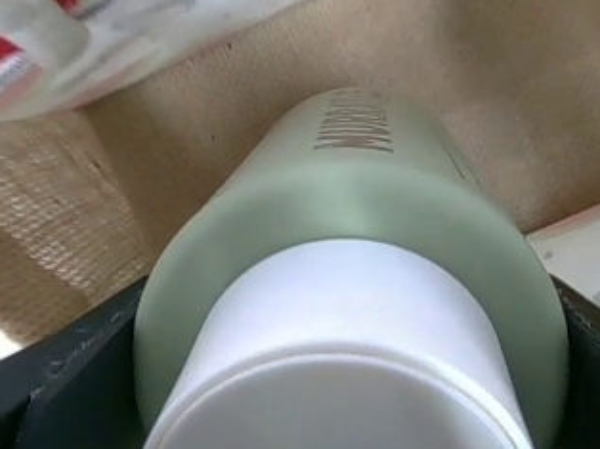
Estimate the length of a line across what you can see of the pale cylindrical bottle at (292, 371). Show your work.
Real span ≈ 6.6 cm
Edge pixels: (136, 370), (564, 375)
Apparent span = √((564 − 136)² + (375 − 370)²) = 428 px
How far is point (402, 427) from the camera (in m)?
0.077
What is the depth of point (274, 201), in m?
0.109
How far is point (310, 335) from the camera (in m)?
0.080
